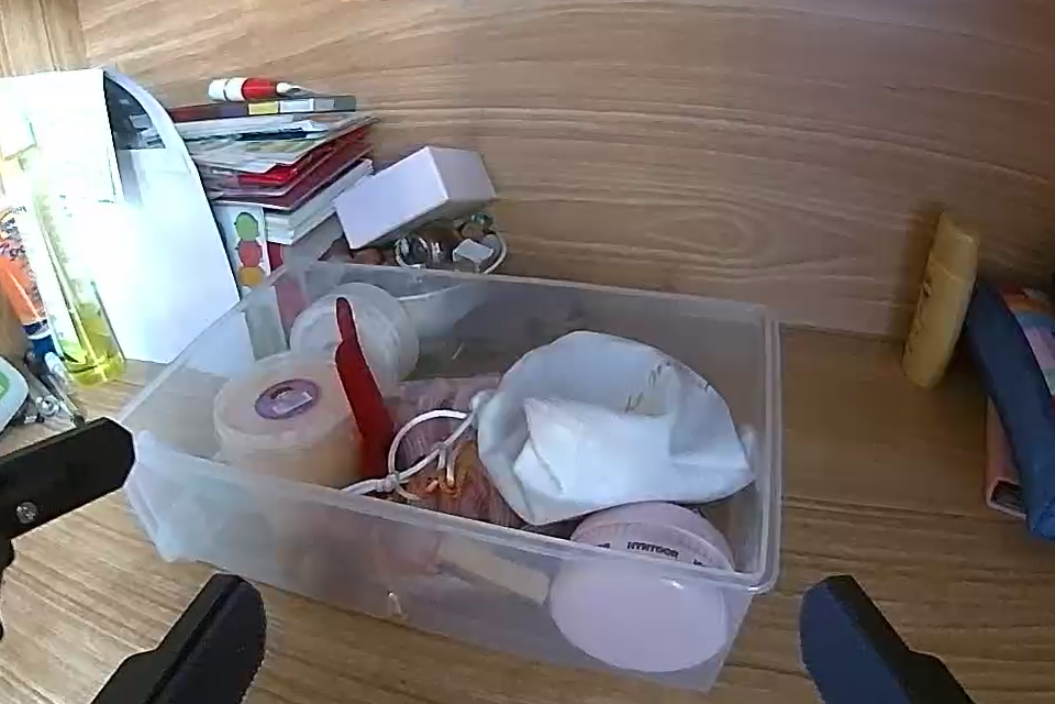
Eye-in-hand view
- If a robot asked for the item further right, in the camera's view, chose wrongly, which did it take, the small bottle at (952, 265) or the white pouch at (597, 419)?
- the white pouch
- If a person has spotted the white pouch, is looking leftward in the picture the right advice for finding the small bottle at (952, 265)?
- no
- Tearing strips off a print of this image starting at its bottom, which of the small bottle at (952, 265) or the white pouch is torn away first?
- the white pouch
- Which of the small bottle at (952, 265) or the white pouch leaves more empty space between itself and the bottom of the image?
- the small bottle
